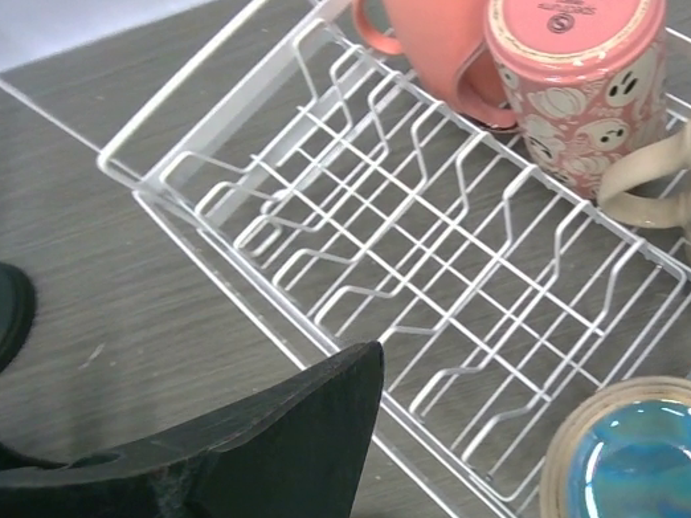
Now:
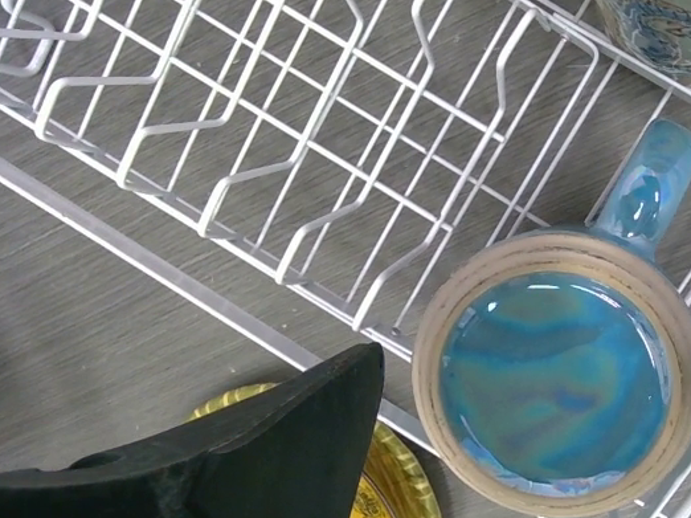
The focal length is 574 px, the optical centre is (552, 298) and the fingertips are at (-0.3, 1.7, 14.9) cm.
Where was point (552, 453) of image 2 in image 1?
out of view
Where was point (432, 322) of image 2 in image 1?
[563, 438]
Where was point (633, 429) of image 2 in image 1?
out of view
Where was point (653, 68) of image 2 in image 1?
out of view
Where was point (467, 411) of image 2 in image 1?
out of view
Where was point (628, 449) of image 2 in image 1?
out of view
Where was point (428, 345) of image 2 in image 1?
[558, 457]
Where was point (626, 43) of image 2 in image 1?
out of view
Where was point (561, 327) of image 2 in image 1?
[665, 448]
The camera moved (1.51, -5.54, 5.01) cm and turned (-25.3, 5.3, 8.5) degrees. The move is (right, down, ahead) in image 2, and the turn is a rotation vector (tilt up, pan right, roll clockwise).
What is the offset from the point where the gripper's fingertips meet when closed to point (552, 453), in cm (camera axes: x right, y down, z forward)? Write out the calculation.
Match in image 1: out of view, so can't triangulate
Depth ≈ 15.6 cm
Right of the camera = (x - centre x) × depth / focal length = (552 - 552) × 15.6 / 574 = 0.0 cm
Down from the camera = (y - centre y) × depth / focal length = (453 - 298) × 15.6 / 574 = 4.2 cm
Offset = (right, down, depth) - fingertips = (0.0, 4.2, 15.6) - (-0.3, 1.7, 14.9) = (0.3, 2.5, 0.7) cm
Between the fingers? no
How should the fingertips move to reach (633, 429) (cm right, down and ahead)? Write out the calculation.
Match in image 1: out of view, so can't triangulate
Depth ≈ 15.4 cm
Right of the camera = (x - centre x) × depth / focal length = (633 - 552) × 15.4 / 574 = 2.2 cm
Down from the camera = (y - centre y) × depth / focal length = (429 - 298) × 15.4 / 574 = 3.5 cm
Offset = (right, down, depth) - fingertips = (2.2, 3.5, 15.4) - (-0.3, 1.7, 14.9) = (2.5, 1.8, 0.5) cm
Between the fingers? maybe
